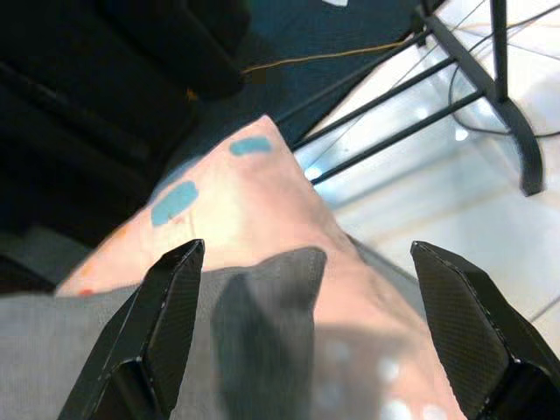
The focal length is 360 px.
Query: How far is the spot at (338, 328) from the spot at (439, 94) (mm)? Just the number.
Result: 853
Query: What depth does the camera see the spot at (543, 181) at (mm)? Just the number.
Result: 657
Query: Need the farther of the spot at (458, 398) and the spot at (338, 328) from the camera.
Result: spot at (338, 328)
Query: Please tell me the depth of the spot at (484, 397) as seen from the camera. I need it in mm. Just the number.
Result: 74
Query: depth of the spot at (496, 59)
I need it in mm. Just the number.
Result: 641
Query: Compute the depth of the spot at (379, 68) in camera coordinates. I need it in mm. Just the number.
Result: 1046
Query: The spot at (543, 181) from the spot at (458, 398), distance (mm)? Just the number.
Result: 733
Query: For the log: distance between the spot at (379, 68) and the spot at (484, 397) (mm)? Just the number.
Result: 1097
